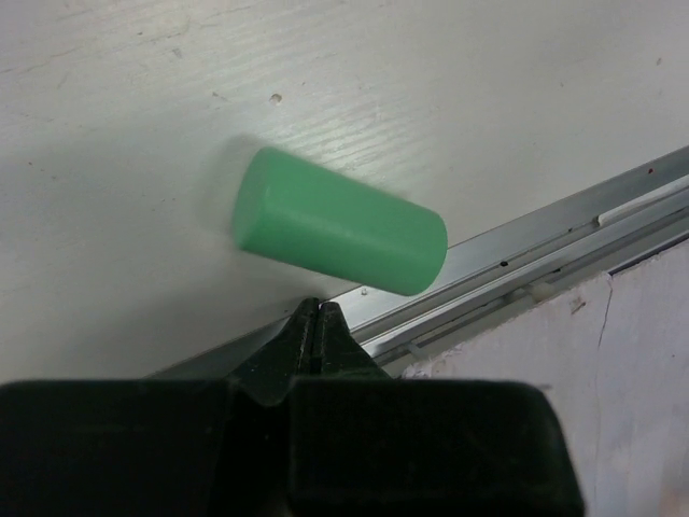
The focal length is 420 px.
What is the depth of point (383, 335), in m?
0.17
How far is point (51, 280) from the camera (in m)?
0.12
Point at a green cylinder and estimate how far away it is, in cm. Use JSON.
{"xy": [305, 215], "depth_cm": 11.5}
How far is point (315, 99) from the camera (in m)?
0.13
